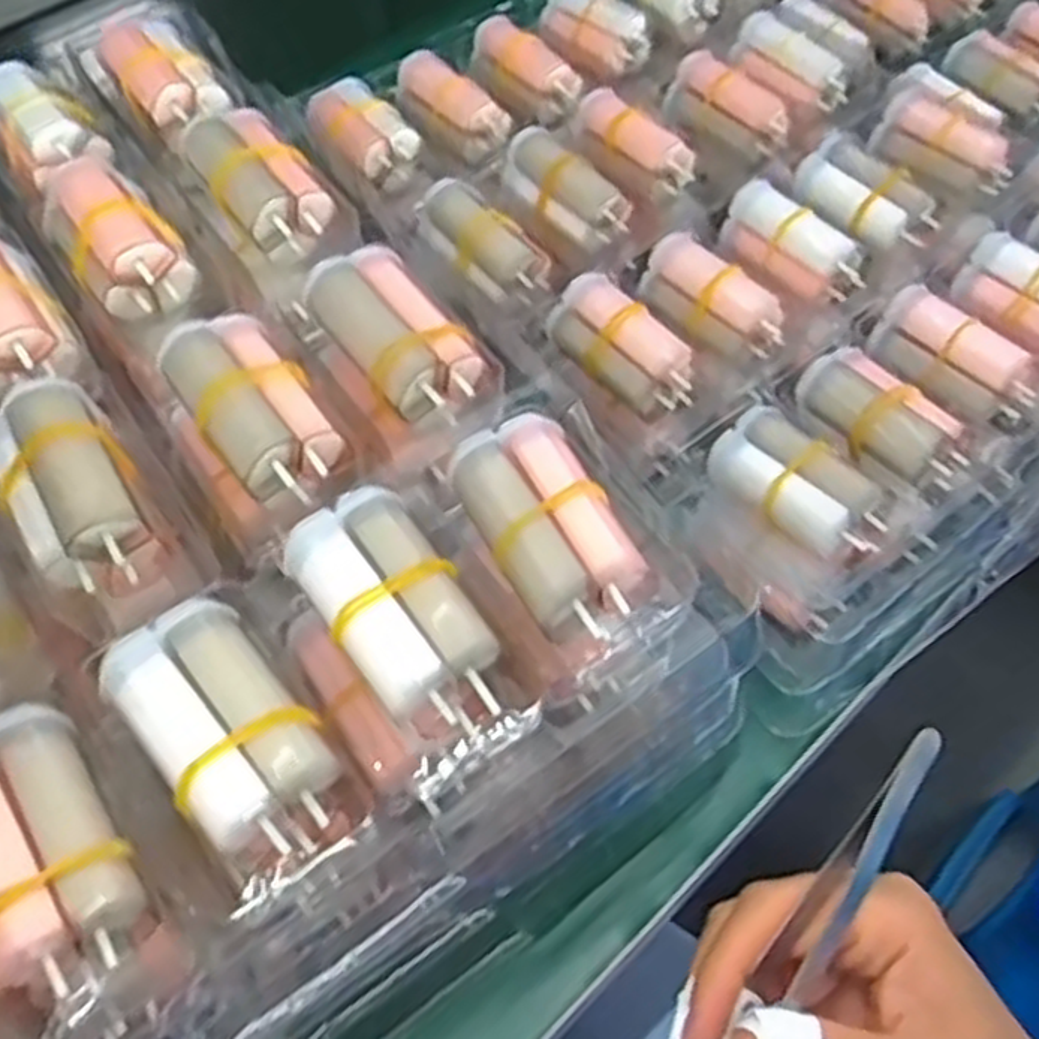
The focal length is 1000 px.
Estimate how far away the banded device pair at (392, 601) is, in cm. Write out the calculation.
Endpoints: (339, 499), (479, 685)
Real size: about 6.3 cm
Apparent size = sqrt((479 - 339)^2 + (685 - 499)^2) = 233 px
Distance from the camera = focal length * real size / apparent size = 1000 * 6.3 / 233 = 27.0 cm
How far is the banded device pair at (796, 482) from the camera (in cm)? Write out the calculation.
Endpoints: (718, 437), (876, 550)
Real size: about 7.3 cm
Apparent size = sqrt((876 - 718)^2 + (550 - 437)^2) = 194 px
Distance from the camera = focal length * real size / apparent size = 1000 * 7.3 / 194 = 37.6 cm
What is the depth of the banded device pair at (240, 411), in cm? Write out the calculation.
Endpoints: (182, 325), (315, 505)
Real size: about 6.9 cm
Apparent size = sqrt((315 - 182)^2 + (505 - 325)^2) = 224 px
Distance from the camera = focal length * real size / apparent size = 1000 * 6.9 / 224 = 30.8 cm
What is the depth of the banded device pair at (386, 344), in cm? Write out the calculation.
Endpoints: (329, 258), (462, 406)
Real size: about 6.5 cm
Apparent size = sqrt((462 - 329)^2 + (406 - 258)^2) = 199 px
Distance from the camera = focal length * real size / apparent size = 1000 * 6.5 / 199 = 32.7 cm
